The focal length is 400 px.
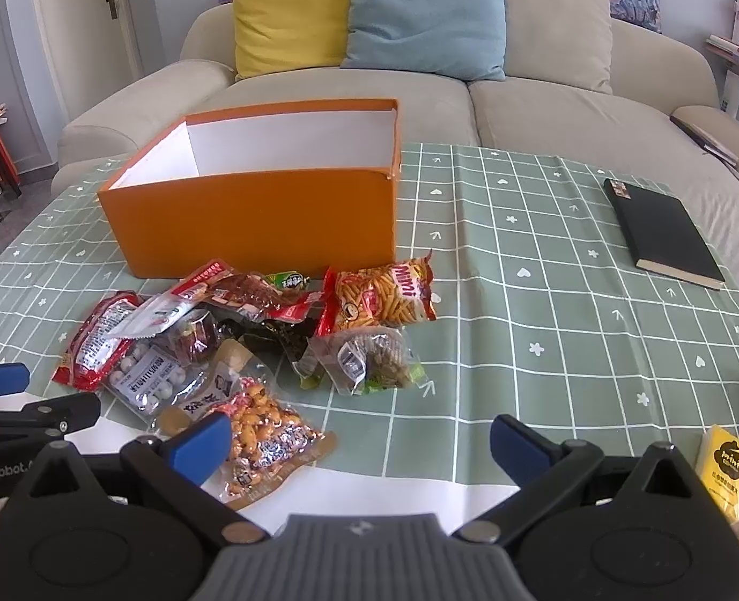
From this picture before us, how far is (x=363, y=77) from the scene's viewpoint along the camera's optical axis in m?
0.911

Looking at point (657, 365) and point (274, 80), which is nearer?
point (657, 365)

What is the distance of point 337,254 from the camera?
366 mm

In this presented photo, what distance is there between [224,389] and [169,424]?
50 millimetres

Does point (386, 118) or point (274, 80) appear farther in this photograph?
point (274, 80)

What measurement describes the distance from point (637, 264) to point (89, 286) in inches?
25.53

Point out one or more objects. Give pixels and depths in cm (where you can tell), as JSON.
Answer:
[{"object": "yellow packet", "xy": [723, 467]}, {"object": "peanut bag", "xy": [267, 443], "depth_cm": 25.0}, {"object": "beige sofa", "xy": [556, 100], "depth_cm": 79.7}, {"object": "black notebook", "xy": [664, 231], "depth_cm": 42.7}, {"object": "red packet", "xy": [95, 341], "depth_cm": 29.3}, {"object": "orange stick-snack bag", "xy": [385, 298], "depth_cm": 31.5}]

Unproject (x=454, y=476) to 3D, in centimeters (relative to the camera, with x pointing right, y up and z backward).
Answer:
(5.7, -11.6, -24.5)

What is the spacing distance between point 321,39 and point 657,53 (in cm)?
112.1

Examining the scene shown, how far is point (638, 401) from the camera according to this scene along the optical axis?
27.2cm

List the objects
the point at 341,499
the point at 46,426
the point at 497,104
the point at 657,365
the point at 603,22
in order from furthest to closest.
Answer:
1. the point at 603,22
2. the point at 497,104
3. the point at 657,365
4. the point at 341,499
5. the point at 46,426

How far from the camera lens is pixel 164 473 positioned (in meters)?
0.070

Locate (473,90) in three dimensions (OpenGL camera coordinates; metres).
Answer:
(0.255, 0.519, -0.871)

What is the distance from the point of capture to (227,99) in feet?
2.949

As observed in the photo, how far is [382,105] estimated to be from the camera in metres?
0.460

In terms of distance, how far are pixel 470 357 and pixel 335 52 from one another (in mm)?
1056

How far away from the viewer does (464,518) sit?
0.732 ft

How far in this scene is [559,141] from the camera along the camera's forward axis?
0.642 meters
